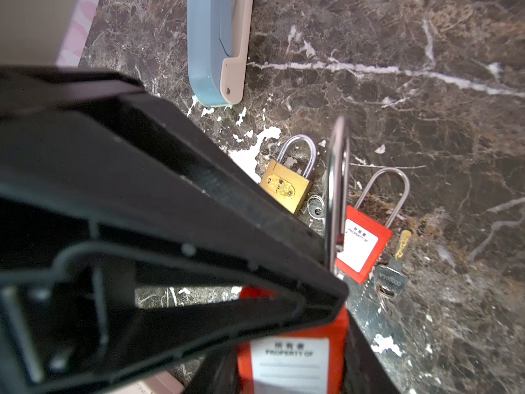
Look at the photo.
<question>Would moving the labelled red padlock near column 368, row 235 a bit to the right, as the camera sees it, bring it sideways closer to the brass padlock near column 284, row 183? Answer in JSON.</question>
<answer>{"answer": "no"}</answer>
<question>Suppose two grippers wait at opposite side edges of the image. Which one, left or right, has the shorter reach to the labelled red padlock near column 368, row 235? Answer in JSON.</question>
<answer>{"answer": "right"}</answer>
